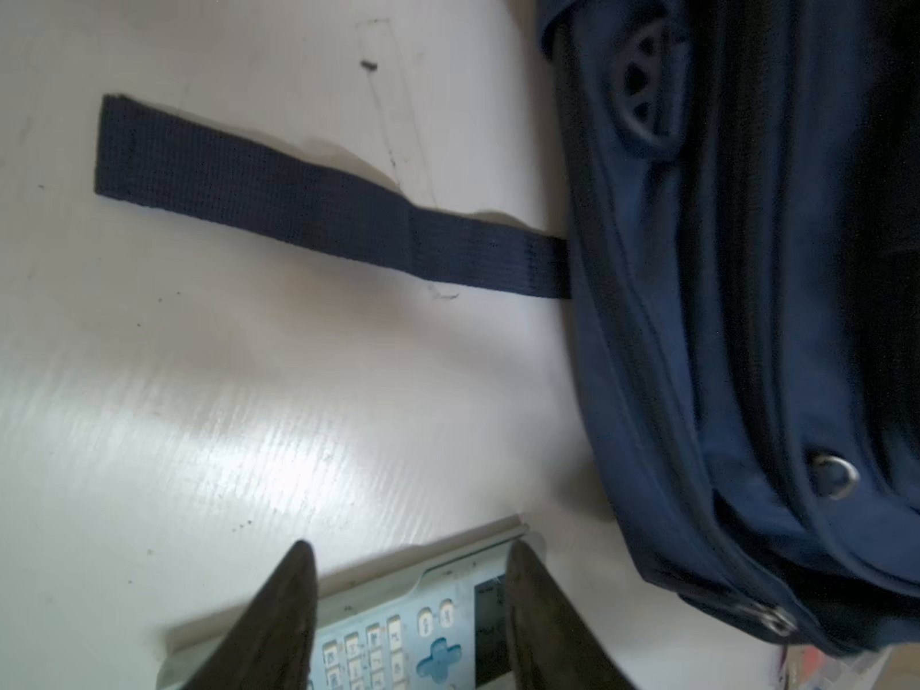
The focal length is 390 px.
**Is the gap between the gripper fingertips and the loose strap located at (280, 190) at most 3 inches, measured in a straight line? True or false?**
False

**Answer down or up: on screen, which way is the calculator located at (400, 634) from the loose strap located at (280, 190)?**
Down

